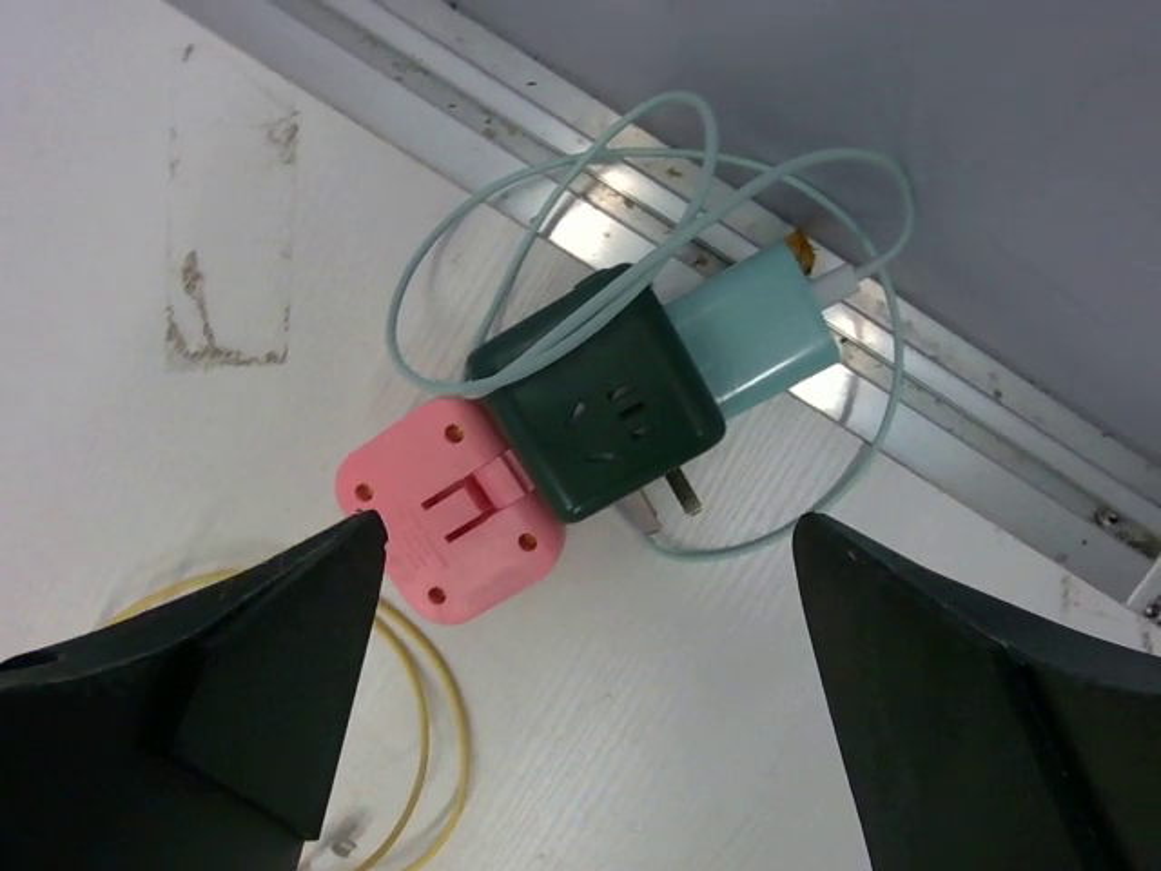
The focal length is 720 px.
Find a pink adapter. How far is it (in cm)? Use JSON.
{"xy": [474, 536], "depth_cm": 22.1}
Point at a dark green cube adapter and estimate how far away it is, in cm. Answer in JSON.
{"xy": [623, 409], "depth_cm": 19.5}
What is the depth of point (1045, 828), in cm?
6.9
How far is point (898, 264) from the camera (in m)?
0.245
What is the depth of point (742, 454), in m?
0.256
